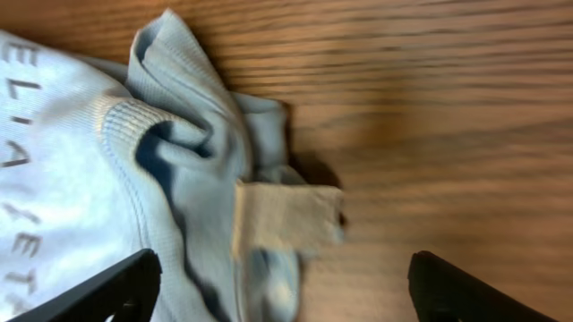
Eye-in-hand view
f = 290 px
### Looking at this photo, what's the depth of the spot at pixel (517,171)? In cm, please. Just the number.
11.2

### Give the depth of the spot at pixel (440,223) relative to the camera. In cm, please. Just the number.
12.4

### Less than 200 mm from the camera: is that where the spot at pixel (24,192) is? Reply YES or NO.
YES.

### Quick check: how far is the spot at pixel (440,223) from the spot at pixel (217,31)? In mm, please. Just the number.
130

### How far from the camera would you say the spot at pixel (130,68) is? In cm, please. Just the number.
12.8

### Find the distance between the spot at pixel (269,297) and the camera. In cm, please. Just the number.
14.7

